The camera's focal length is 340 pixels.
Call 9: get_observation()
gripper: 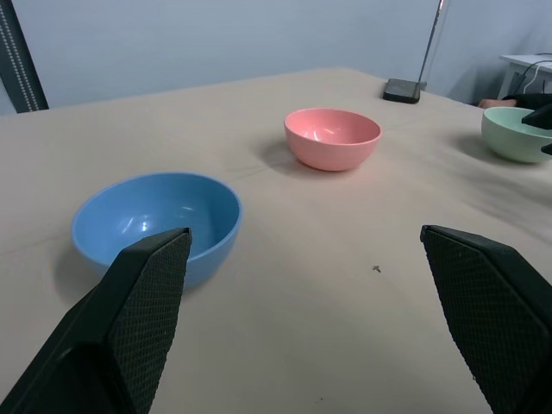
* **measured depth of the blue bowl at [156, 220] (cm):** 32.8
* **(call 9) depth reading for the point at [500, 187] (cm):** 44.1
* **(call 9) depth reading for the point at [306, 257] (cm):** 31.5
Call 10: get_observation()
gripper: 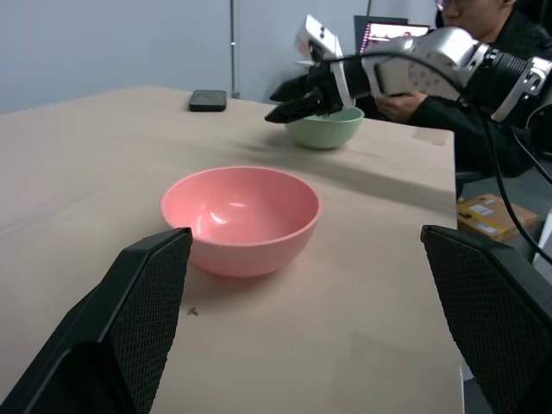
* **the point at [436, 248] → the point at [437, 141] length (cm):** 57.6
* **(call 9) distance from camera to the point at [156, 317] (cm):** 7.4
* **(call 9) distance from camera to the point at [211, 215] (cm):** 32.8
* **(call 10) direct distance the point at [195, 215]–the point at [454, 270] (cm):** 26.4
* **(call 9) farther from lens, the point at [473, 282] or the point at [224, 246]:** point at [224, 246]
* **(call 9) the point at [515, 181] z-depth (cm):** 45.6
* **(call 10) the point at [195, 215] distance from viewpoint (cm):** 32.0
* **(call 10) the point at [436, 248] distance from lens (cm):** 9.4
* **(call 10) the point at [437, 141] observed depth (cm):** 60.2
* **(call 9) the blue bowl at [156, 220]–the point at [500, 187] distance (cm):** 42.7
